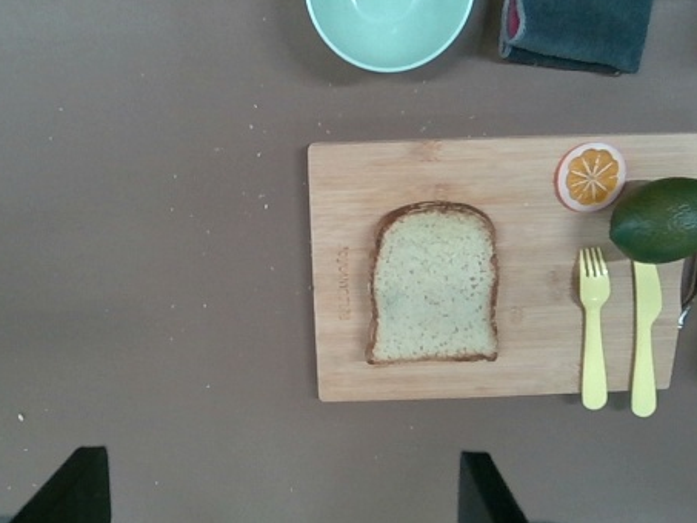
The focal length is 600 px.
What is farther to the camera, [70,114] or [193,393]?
[193,393]

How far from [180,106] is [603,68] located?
34.3cm

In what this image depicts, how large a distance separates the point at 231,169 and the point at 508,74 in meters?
0.24

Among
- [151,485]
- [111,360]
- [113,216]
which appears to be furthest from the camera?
[151,485]

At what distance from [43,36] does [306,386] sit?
0.38 metres

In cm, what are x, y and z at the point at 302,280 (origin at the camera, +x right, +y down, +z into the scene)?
(-4.2, 1.7, 53.6)

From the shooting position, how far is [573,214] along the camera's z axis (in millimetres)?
508

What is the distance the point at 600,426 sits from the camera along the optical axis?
592 mm

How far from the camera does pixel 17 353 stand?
54.8cm

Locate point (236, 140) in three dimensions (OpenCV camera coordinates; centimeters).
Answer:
(-9.5, -10.2, 49.5)

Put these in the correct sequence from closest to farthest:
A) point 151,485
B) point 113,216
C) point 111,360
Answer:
point 113,216, point 111,360, point 151,485

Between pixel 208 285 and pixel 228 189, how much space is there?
90 mm

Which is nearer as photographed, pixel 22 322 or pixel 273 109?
pixel 273 109

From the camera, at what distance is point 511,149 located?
0.49 m

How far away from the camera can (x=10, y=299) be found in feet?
1.74

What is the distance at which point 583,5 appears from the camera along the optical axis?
44.9 centimetres

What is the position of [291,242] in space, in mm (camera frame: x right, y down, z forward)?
(-51, -17, 524)

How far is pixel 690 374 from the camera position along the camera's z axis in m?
0.58

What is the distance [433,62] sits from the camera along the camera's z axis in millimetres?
481

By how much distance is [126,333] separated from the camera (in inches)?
21.48

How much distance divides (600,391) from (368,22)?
0.39 m

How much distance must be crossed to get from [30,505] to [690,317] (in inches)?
22.90

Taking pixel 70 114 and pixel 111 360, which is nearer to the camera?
pixel 70 114
